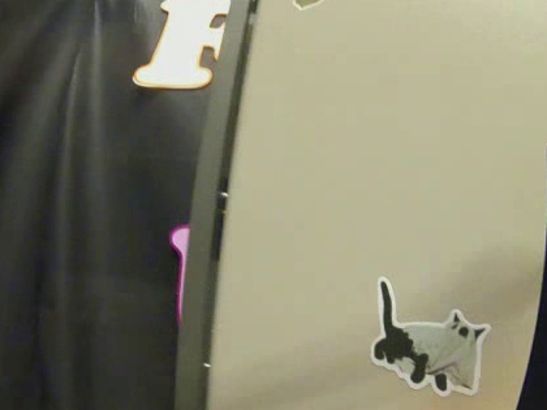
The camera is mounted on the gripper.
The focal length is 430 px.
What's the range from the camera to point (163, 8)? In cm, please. about 76.0 centimeters
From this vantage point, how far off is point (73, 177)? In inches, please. about 26.3 inches
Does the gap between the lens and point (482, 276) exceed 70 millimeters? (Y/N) Y
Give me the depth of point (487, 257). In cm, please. about 12.9 centimeters
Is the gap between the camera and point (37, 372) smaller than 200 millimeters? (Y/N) N
